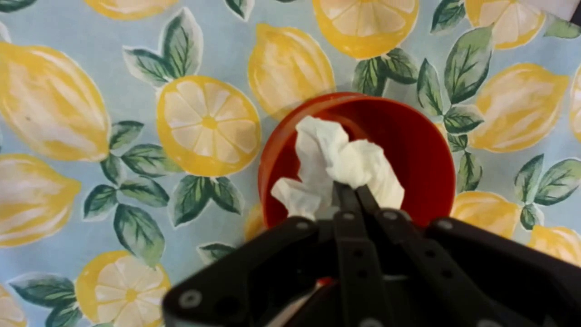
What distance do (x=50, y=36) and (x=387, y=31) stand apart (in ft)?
0.779

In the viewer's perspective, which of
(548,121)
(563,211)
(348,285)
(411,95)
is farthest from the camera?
(563,211)

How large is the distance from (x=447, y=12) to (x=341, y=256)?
235 millimetres

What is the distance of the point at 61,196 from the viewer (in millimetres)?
251

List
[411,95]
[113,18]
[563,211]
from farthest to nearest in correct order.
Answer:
[563,211]
[411,95]
[113,18]

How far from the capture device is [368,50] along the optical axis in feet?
0.829

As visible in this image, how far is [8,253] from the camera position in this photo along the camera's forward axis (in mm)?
255

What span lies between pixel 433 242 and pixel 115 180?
231mm

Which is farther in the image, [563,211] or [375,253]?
[563,211]

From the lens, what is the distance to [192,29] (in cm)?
23.5

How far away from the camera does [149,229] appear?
263 millimetres

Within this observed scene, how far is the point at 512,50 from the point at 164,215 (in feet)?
1.000

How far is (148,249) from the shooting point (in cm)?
26.7

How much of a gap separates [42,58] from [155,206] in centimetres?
12.8

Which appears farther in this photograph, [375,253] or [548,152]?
[548,152]

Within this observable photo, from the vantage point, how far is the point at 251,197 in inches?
10.44

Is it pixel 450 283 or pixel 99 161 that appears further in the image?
pixel 99 161

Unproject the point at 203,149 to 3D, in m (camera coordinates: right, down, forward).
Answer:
(-0.068, -0.011, 0.254)

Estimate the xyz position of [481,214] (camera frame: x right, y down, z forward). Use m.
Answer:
(0.166, 0.044, 0.292)

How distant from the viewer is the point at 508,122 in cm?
27.7

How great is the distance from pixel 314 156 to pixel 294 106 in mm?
88

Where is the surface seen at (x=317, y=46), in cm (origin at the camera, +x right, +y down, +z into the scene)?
(1.8, -8.7, 24.8)

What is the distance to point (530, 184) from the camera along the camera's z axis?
291mm
